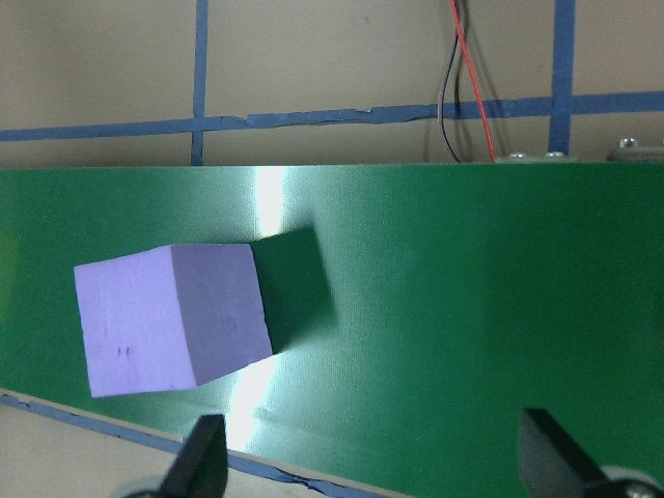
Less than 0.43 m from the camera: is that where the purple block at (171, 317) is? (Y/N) Y.
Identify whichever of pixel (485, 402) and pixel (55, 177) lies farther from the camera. Pixel (55, 177).
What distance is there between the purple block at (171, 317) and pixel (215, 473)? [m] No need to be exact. 0.08 m.
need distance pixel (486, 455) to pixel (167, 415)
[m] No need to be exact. 0.17 m.
